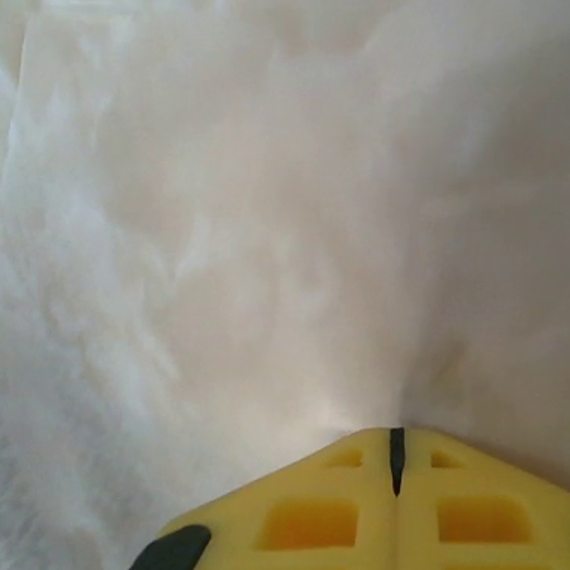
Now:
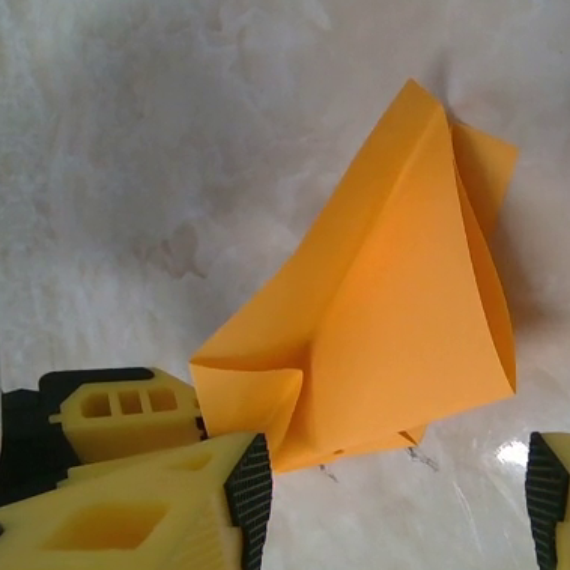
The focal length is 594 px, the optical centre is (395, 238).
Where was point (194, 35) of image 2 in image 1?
[33, 321]
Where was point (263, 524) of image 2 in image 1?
on the gripper
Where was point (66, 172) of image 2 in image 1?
out of view
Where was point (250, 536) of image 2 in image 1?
on the gripper
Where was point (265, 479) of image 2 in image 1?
on the gripper
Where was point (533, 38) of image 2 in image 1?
hidden
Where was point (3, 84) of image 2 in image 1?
out of view
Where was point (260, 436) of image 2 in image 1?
on the gripper
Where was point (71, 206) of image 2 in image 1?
out of view
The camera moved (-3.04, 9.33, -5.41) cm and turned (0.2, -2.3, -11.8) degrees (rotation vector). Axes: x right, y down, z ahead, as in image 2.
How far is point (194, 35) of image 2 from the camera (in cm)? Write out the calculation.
Same point in image 1: (33, 321)
Lens distortion: small
With the camera's turn undone = (33, 321) rotated by (-0.2, 2.3, 11.8) degrees = (55, 249)
Disparity in y = 249 − 35 = 214 px
Pixels from centre = 249 − 238 = 11 px
Depth = (focal length × move down − pixels from centre × move ahead) / disparity = (594 × 9.33 − 11 × (-5.41)) / 214 = (5542.02 − (-59.51)) / 214 = 5601.53 / 214 = 26.2 cm
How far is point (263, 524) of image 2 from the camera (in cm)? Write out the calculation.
Same point in image 1: it moves with the camera, so can't triangulate
Estimated depth ≈ 9.2 cm
